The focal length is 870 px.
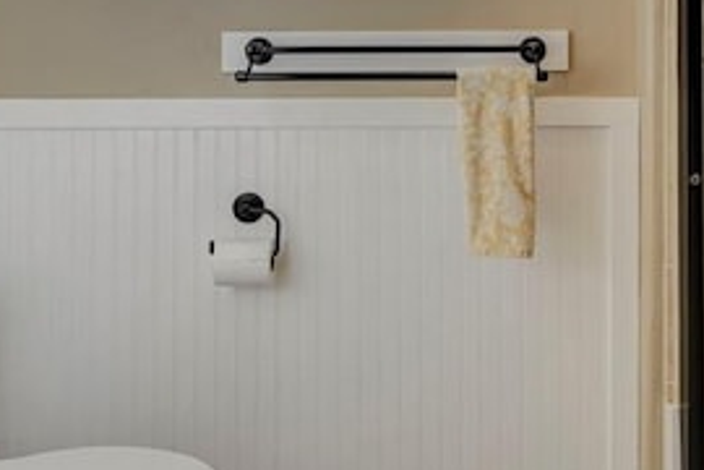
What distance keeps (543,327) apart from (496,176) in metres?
0.37

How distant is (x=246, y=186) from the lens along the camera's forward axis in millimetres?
1848

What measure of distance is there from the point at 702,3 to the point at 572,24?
27cm

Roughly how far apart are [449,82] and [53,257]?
2.96 ft

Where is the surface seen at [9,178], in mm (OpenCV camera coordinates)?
(-707, -124, 1871)

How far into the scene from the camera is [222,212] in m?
1.86

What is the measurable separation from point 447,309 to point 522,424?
0.29 metres

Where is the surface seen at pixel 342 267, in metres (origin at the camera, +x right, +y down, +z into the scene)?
(-0.02, 0.06, 1.86)

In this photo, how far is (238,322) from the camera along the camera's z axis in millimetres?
1888

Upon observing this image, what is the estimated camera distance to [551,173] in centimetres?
180

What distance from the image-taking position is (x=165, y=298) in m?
1.89

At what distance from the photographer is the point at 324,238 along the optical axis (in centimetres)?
186

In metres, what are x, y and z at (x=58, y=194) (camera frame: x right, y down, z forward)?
(-0.61, -0.09, 1.87)

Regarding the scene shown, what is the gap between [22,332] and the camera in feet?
6.28

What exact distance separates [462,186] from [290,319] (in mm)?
457

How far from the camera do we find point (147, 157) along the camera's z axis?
72.9 inches

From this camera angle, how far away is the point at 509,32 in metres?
1.76

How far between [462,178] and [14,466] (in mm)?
977
